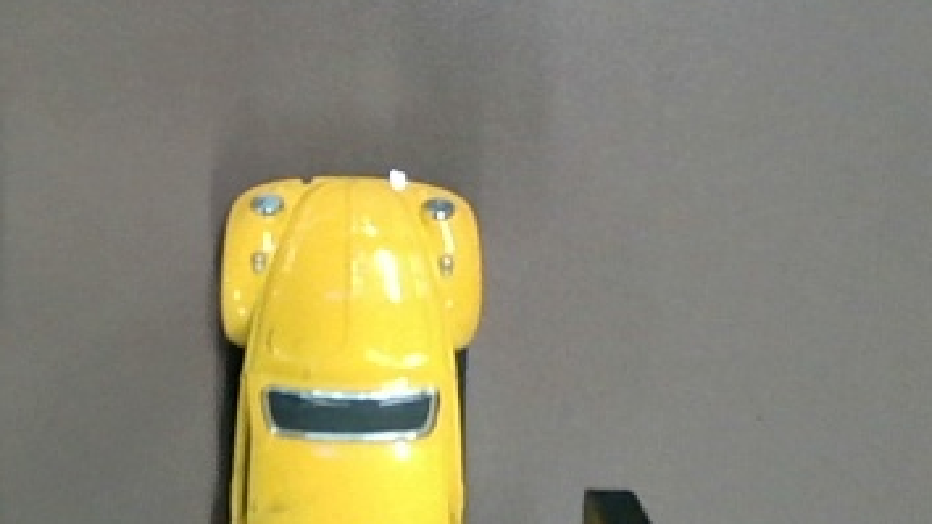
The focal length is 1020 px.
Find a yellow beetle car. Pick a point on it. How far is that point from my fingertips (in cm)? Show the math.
Where the fingertips would meet: at (292, 509), depth ~ 16.4 cm
Yellow beetle car: at (348, 290), depth ~ 17.0 cm
Ahead = object depth - fingertip depth = 17.0 - 16.4 = 0.6 cm
Right of the fingertips ~ 0.9 cm
Down from the fingertips ~ -3.4 cm
Distance = sqrt(ahead**2 + right**2 + down**2) = sqrt(0.6**2 + 0.9**2 + (-3.4)**2) = 3.6 cm
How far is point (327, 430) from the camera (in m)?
0.167
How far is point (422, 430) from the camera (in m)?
0.168
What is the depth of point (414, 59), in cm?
19.9
